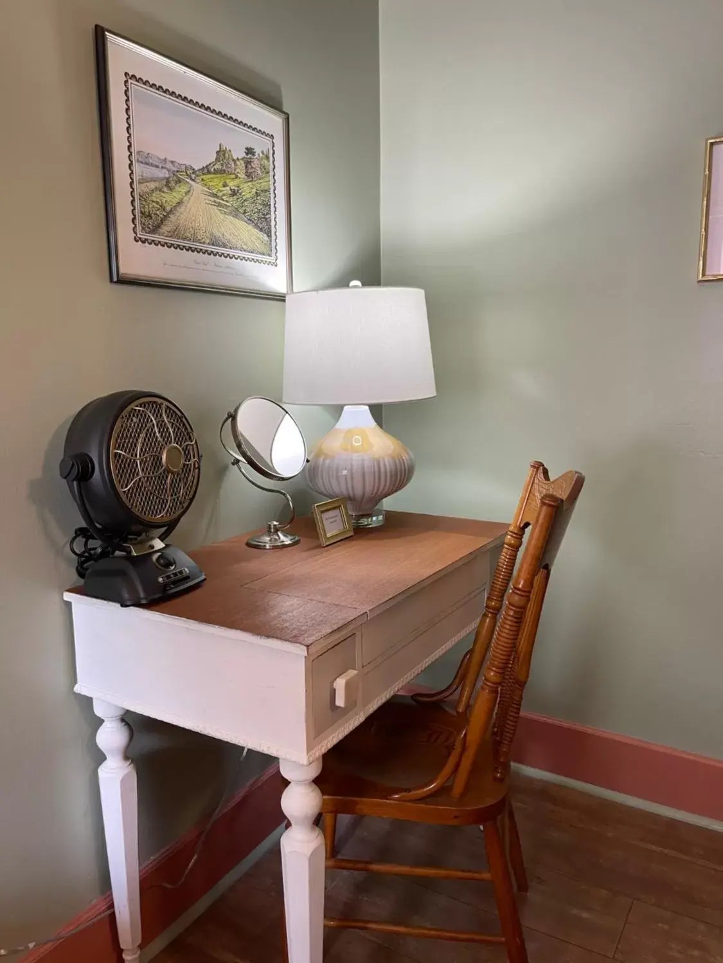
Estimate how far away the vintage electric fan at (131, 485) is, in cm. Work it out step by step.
Edges: (127, 390), (135, 605)
Real span ≈ 35.0 cm
Span in pixels = √((135 - 127)² + (605 - 390)²) = 215 px
Focal length ≈ 710 px
Distance from the camera = focal length × real span / span in pixels = 710 × 35.0 / 215 = 115.6 cm
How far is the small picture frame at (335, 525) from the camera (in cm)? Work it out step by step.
Edges: (326, 500), (337, 542)
Real span ≈ 9.4 cm
Span in pixels = √((337 - 326)² + (542 - 500)²) = 43 px
Distance from the camera = focal length × real span / span in pixels = 710 × 9.4 / 43 = 155.2 cm
